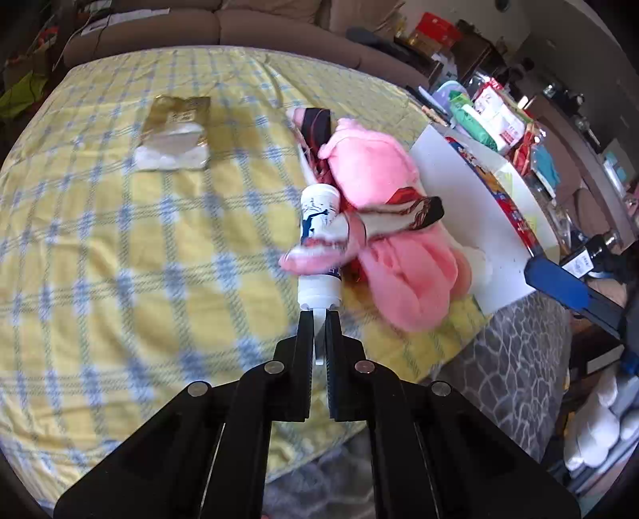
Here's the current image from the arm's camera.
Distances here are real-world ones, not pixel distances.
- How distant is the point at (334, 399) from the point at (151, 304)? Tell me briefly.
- About 9.8 cm apart.
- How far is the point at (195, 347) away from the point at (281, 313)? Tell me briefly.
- Best guess: 4.9 cm.
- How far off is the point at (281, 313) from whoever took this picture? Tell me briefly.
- Depth: 12.9 cm.
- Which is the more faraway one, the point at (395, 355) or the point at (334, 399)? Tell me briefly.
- The point at (395, 355) is more distant.
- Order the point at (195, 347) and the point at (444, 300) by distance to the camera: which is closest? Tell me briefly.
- Should be the point at (195, 347).
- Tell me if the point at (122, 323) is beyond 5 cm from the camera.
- yep
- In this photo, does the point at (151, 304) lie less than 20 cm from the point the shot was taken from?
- yep
